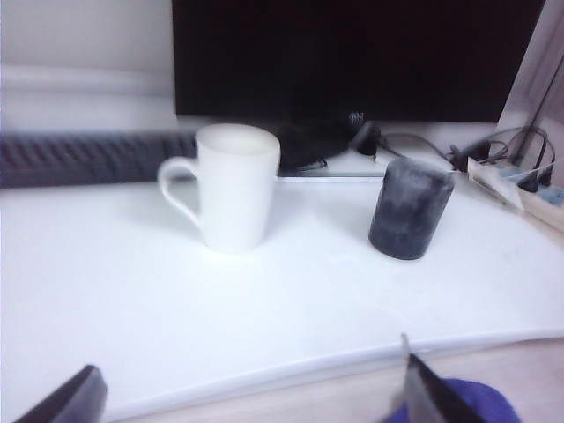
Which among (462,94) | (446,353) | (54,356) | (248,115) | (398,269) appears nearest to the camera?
(54,356)

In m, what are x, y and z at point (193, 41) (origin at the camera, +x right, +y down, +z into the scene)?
(-0.120, -0.213, 0.502)

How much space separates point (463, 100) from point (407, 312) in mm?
404

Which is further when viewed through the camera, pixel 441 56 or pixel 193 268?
pixel 441 56

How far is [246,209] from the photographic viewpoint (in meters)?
0.411

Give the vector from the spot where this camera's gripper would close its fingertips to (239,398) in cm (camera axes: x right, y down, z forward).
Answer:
(-3.2, 11.5, 23.6)

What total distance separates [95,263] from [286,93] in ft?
1.098

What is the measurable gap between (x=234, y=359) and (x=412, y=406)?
26.4cm

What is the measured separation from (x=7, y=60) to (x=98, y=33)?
130 mm

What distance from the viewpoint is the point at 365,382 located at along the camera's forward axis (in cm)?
34.8

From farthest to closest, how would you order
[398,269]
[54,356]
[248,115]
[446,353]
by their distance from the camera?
[248,115]
[398,269]
[446,353]
[54,356]

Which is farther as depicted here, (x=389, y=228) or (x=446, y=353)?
(x=389, y=228)

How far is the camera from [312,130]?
0.703 metres

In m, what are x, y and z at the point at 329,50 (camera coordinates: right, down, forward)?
(0.054, -0.222, 0.551)

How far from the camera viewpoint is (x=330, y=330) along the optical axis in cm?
37.2

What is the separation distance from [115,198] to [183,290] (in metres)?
0.192

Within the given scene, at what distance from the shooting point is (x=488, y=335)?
1.303ft

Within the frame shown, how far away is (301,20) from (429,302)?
1.250ft

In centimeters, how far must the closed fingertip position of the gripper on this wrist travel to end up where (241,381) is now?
24.5

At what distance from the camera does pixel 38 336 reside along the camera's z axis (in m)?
0.324

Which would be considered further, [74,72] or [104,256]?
[74,72]

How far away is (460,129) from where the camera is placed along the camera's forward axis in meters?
0.818

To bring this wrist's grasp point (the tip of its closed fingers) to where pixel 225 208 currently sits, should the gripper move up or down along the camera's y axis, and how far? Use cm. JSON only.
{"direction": "up", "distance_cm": 4.2}

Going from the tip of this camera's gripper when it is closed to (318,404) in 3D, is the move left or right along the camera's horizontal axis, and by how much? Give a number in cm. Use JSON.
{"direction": "right", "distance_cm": 3.3}

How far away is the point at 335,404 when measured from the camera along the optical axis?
0.325m

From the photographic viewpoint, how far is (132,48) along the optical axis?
1.956 ft

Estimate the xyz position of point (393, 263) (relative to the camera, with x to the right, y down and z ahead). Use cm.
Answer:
(12.3, 6.1, 47.2)
